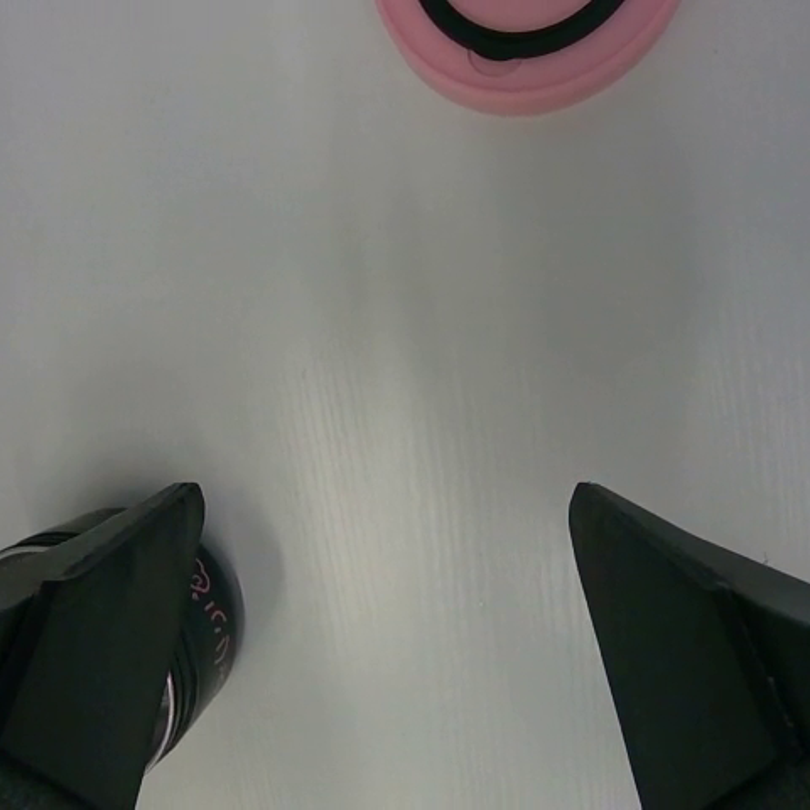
Which direction and how far sideways to align the fingertips with the pink lid in centimetres? Leave out the unit. Use signs: + is right.
4.6
Along the tool's pointing axis, how far past the tip is the pink lid in centimetres? Leave out the unit.
17.7
